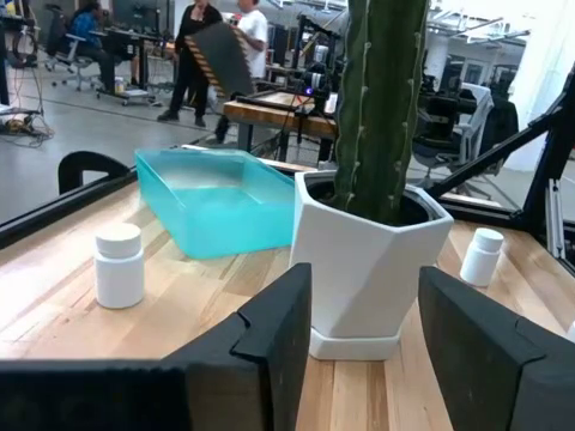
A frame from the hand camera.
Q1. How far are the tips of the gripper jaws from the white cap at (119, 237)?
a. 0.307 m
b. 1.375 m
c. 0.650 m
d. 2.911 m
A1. a

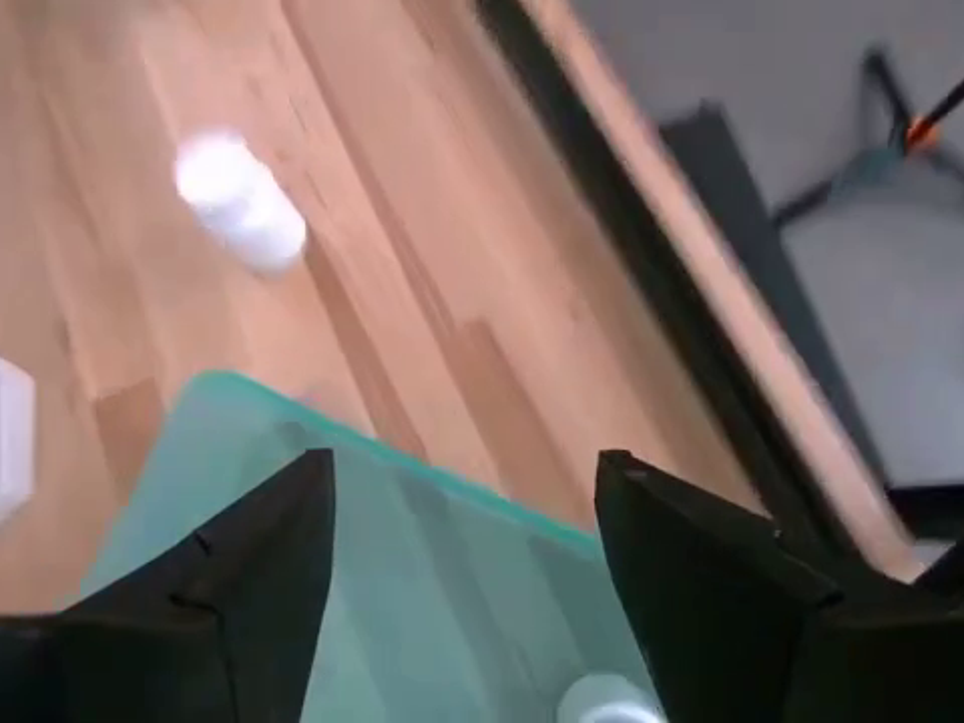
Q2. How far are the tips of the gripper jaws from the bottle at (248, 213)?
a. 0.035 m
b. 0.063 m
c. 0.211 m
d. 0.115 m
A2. c

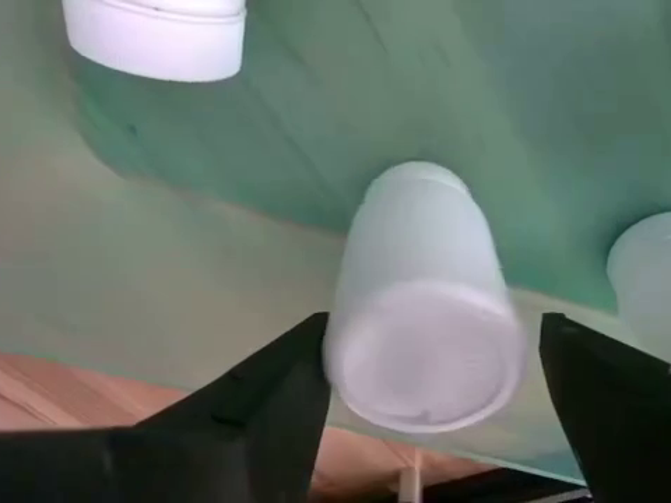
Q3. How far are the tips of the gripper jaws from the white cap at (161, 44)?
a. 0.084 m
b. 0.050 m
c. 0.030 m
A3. a

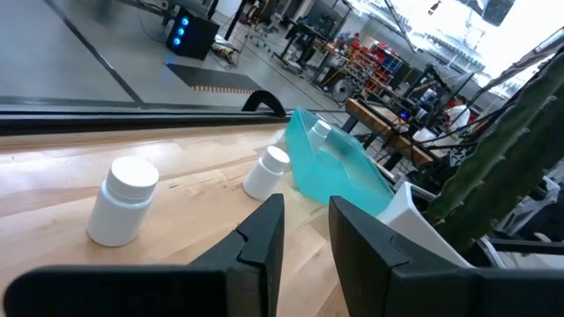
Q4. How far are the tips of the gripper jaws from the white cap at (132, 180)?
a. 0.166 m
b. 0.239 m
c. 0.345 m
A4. a

